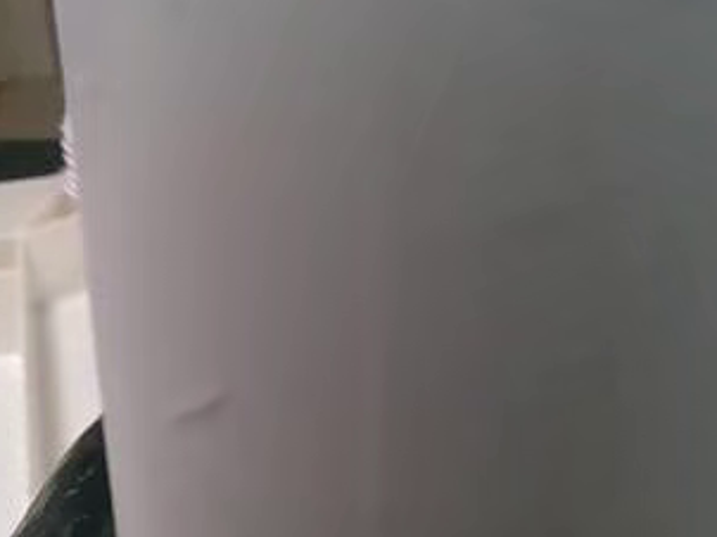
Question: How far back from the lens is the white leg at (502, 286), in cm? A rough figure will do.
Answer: 5 cm.

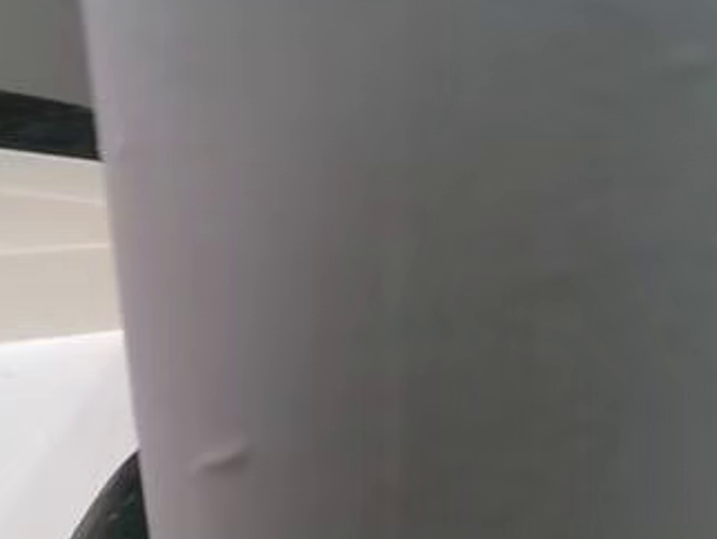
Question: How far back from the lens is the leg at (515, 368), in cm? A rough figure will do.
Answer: 5 cm.

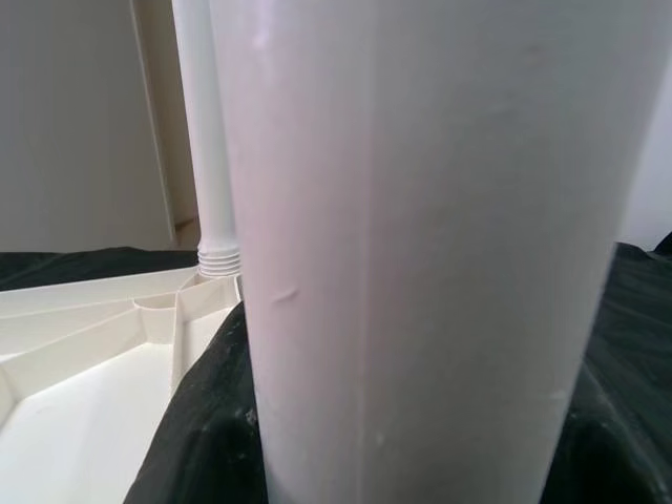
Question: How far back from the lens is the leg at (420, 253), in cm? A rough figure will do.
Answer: 5 cm.

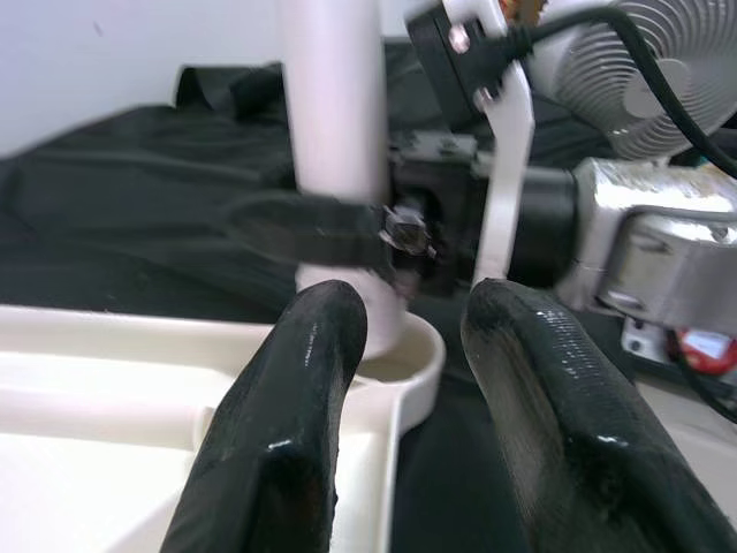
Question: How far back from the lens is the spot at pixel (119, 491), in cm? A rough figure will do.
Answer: 18 cm.

